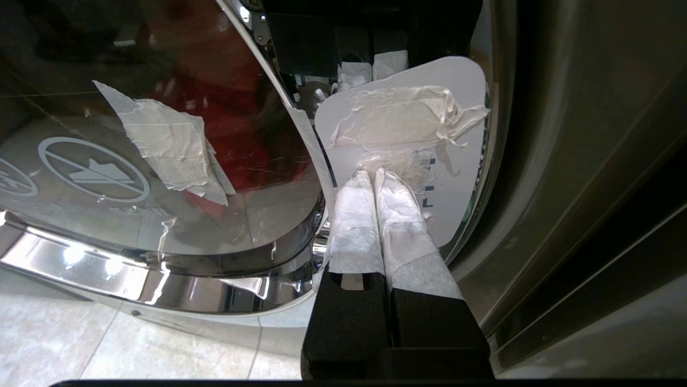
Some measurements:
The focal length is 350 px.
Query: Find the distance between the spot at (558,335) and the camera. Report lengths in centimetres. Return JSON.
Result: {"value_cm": 26.9}
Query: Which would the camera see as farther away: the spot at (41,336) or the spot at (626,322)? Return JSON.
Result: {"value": "spot at (41,336)"}
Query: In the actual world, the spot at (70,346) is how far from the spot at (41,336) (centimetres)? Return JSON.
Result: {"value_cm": 9.5}
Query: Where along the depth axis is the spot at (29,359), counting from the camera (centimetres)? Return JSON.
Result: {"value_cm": 73.0}
